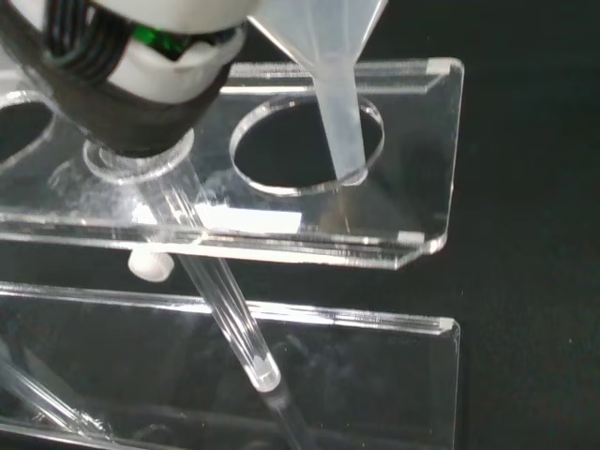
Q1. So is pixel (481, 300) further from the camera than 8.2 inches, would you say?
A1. Yes

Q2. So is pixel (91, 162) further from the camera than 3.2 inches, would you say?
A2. Yes

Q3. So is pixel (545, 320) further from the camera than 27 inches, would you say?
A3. No

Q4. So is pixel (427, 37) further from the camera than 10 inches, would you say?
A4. Yes

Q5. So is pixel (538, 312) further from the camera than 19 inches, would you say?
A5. No

